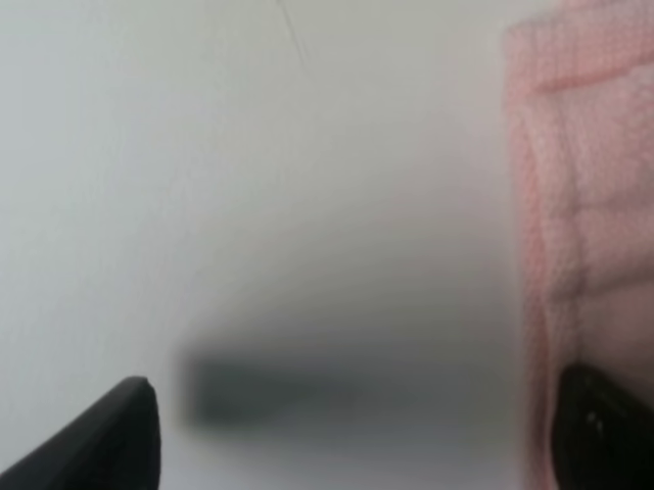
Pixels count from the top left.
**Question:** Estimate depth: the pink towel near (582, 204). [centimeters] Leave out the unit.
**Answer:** 11

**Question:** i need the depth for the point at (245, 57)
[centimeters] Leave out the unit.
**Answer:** 11

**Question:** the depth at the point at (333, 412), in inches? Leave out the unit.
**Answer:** 5

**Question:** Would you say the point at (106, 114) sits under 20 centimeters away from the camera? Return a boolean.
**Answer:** true

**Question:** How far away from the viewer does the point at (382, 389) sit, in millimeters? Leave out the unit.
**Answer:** 128

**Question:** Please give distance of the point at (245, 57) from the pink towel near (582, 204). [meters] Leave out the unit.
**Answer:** 0.06

